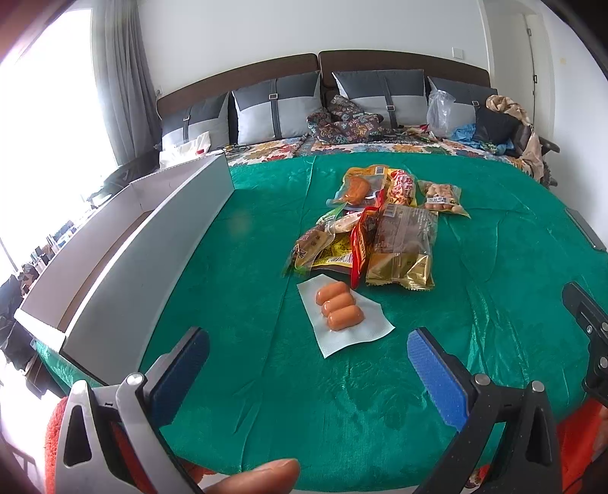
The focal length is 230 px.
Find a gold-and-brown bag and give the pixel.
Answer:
(404,247)

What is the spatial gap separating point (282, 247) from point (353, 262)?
0.418 ft

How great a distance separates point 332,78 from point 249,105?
1.782ft

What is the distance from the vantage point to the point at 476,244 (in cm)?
26.8

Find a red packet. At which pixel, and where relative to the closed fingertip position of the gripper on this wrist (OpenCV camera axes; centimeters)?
(359, 243), offset (5.3, -5.1, 9.9)

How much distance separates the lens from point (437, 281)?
23.5 centimetres

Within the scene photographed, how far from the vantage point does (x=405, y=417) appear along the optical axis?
5.43 inches

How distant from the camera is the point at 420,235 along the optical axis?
22.2cm

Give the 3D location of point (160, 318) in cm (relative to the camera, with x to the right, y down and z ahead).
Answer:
(-18.3, 7.4, 24.5)

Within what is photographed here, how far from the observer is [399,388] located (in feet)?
0.52

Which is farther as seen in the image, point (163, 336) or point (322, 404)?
point (163, 336)

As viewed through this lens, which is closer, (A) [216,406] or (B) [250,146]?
(A) [216,406]

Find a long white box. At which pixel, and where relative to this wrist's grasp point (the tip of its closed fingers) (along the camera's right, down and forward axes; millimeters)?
(152, 243), offset (-192, -55, 114)

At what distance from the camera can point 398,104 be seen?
3.476 feet

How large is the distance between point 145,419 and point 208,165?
0.43m

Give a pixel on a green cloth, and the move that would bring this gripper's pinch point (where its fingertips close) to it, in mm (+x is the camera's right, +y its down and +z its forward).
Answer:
(235, 398), offset (-61, 84, 38)

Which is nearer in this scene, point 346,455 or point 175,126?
point 346,455

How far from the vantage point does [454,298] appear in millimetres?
213

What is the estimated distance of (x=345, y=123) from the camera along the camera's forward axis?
98.7 centimetres

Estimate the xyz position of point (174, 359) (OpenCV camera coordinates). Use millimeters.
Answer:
(-52, 39, 76)

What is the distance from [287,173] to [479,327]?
1.692ft
